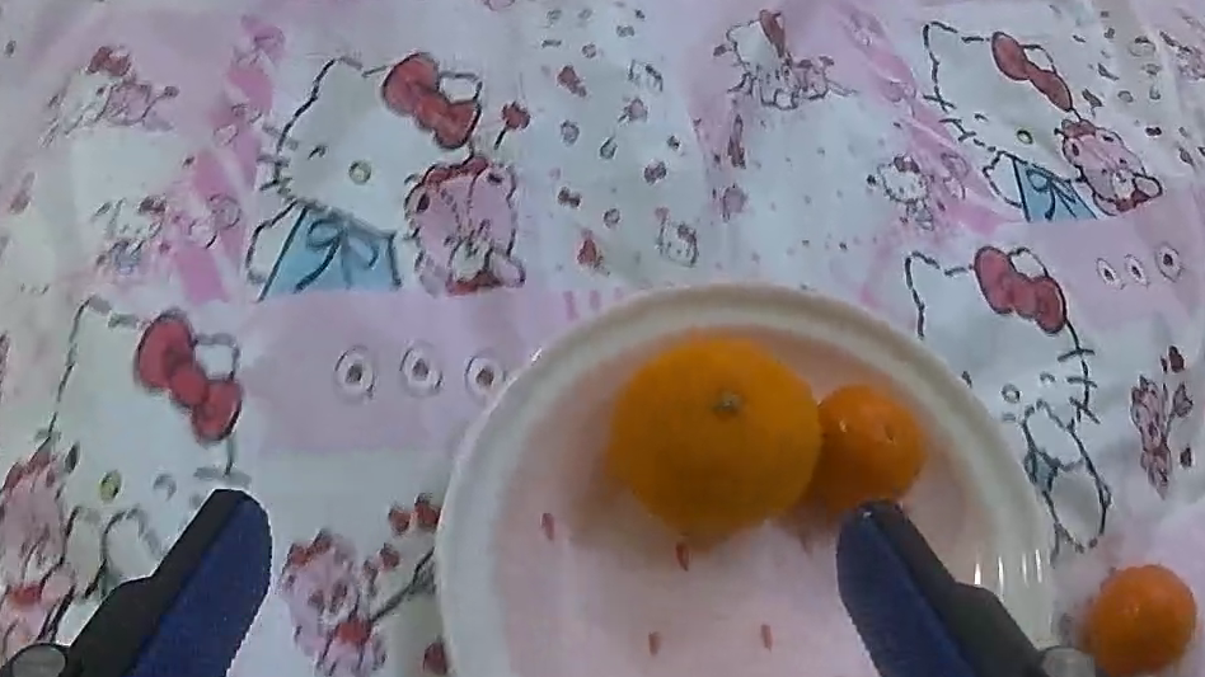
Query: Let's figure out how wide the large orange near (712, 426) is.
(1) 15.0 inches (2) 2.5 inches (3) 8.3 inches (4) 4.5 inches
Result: 2
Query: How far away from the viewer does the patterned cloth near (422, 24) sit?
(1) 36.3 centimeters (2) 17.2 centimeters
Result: 1
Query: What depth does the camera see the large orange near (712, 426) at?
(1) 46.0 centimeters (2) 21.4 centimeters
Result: 2
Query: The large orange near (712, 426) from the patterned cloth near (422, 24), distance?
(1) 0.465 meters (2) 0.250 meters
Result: 2
